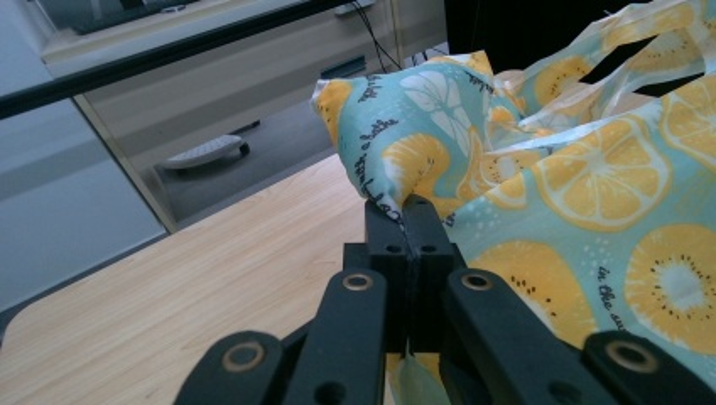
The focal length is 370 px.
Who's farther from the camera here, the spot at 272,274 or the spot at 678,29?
spot at 272,274

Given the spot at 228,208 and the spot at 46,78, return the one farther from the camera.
spot at 46,78

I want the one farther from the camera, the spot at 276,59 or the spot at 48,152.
spot at 276,59

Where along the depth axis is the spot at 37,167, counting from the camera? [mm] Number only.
1079

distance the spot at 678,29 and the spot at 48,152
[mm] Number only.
1404

